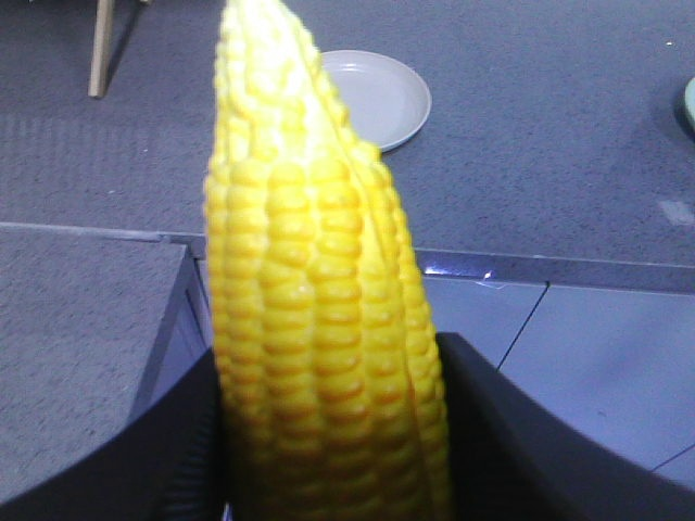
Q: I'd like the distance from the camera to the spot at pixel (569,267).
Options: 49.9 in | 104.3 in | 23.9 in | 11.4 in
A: 23.9 in
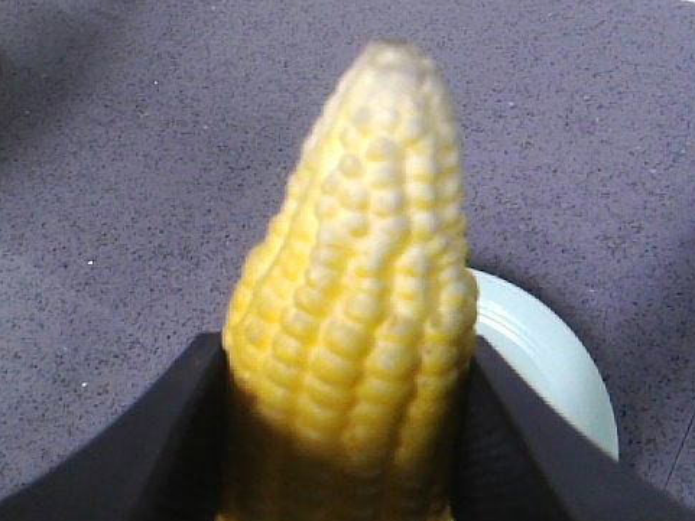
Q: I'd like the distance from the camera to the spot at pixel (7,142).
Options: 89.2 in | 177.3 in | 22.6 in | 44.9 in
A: 22.6 in
